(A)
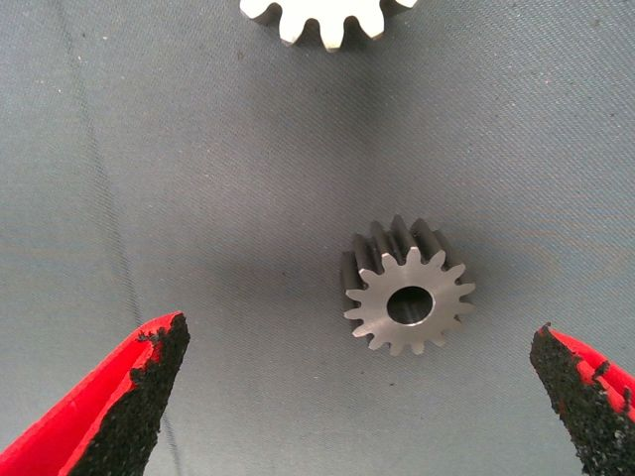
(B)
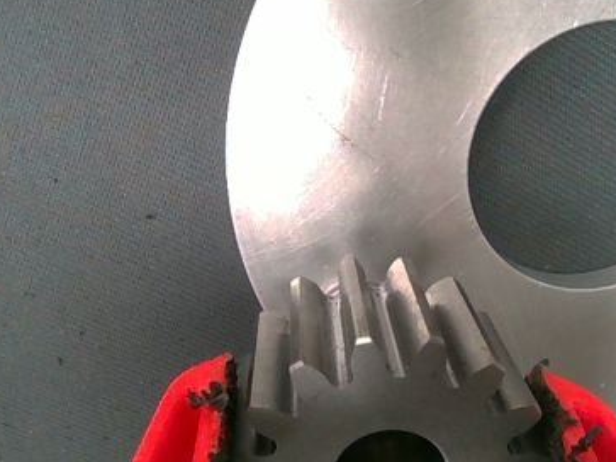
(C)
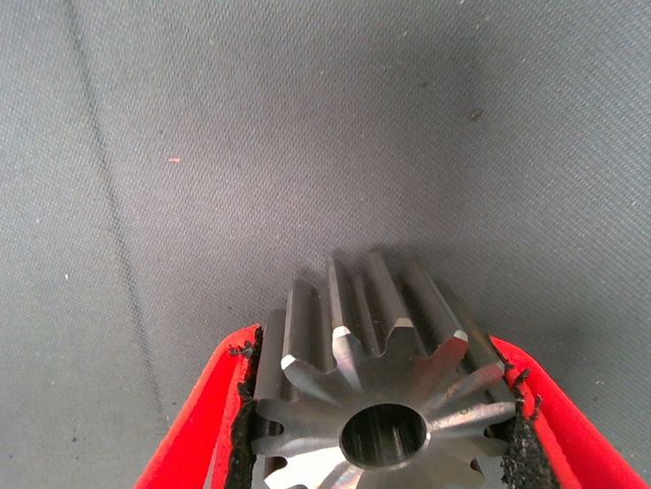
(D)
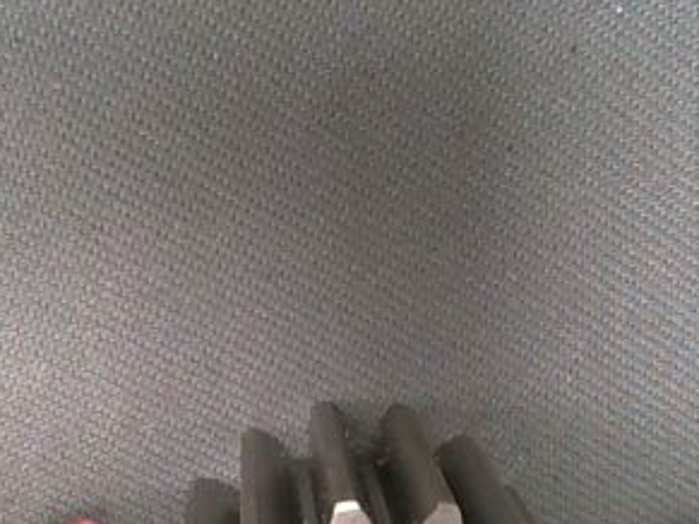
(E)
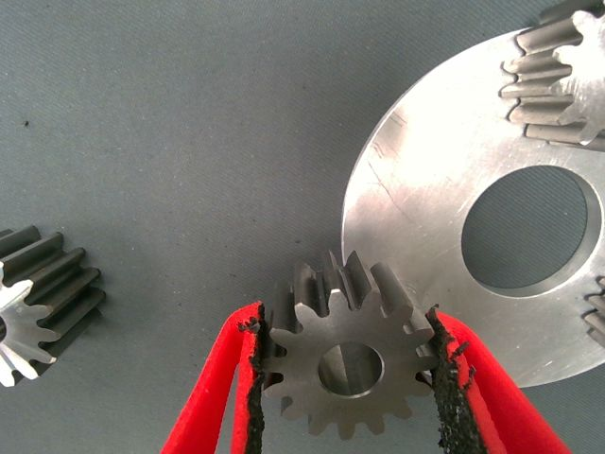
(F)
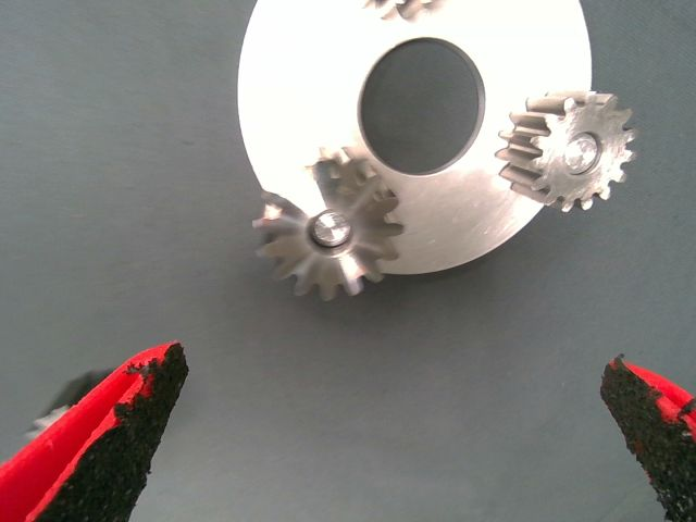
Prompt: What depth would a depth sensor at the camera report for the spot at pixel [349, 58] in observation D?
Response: Somewhere near 0.095 metres.

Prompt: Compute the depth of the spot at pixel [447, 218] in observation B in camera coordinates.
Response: About 0.123 metres.

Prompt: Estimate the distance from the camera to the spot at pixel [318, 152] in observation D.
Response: About 0.096 metres.

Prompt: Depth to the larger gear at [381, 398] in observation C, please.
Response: About 0.070 metres.

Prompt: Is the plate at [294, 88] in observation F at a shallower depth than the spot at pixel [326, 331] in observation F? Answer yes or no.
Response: Yes.

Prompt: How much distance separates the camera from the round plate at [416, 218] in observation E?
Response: Close to 0.131 metres.

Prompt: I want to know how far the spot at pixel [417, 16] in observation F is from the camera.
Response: The depth is 0.150 metres.

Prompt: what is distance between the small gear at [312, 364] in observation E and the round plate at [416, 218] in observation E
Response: My estimate is 0.069 metres.

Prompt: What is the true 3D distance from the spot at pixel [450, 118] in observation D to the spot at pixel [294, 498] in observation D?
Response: The distance is about 0.041 metres.

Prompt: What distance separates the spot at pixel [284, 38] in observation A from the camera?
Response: It's roughly 0.086 metres from the lens.

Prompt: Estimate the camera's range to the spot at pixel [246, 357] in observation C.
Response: Approximately 0.080 metres.

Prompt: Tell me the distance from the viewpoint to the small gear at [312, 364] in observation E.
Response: It's about 0.083 metres away.

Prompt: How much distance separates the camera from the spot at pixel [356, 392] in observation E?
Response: That's 0.088 metres.

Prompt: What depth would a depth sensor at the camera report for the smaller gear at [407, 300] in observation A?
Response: Close to 0.131 metres.

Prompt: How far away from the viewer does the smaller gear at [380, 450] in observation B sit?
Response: It's about 0.092 metres away.

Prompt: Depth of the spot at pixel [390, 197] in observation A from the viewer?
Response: It's 0.134 metres away.

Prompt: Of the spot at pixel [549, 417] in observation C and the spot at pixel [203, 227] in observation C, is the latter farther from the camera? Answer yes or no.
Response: Yes.

